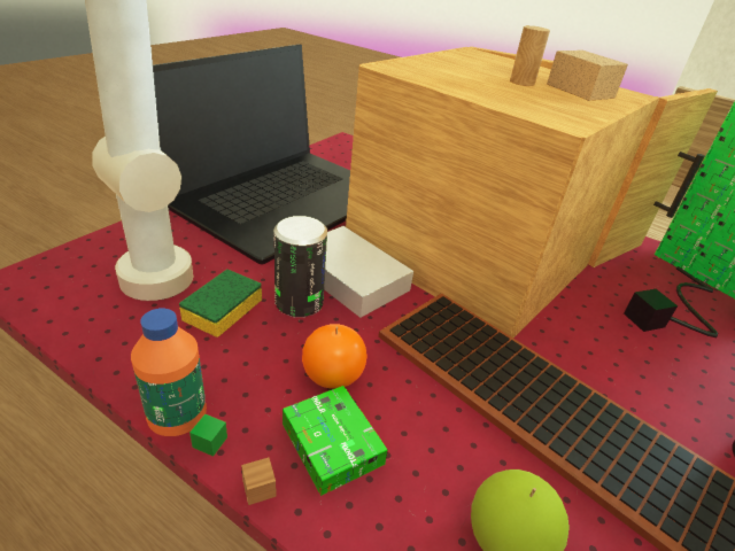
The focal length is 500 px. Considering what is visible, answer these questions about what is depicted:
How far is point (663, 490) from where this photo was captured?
485 mm

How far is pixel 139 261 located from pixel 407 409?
390 mm

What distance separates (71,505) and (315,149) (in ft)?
3.374

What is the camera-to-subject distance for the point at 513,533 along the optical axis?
0.389 meters

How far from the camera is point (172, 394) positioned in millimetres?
466

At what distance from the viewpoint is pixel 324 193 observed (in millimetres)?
935

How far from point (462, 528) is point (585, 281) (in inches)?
19.28

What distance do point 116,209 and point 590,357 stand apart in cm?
223.8

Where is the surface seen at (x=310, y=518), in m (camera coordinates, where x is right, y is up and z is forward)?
(-0.051, -0.218, 0.446)

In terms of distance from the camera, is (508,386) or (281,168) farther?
(281,168)

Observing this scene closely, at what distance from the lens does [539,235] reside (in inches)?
22.79

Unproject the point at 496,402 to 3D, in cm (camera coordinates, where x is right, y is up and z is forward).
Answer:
(14.4, -14.2, 55.5)

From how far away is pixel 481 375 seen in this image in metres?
0.586

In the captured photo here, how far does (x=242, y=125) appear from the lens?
921mm

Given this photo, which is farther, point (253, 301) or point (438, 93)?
point (253, 301)

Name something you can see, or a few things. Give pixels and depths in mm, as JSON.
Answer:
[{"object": "keyboard", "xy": [573, 428], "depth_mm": 535}, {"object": "box", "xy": [586, 75], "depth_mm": 621}, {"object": "cylinder", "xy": [530, 55], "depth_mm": 634}]

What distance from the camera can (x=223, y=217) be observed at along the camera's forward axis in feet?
2.720

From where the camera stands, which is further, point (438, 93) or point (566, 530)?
point (438, 93)
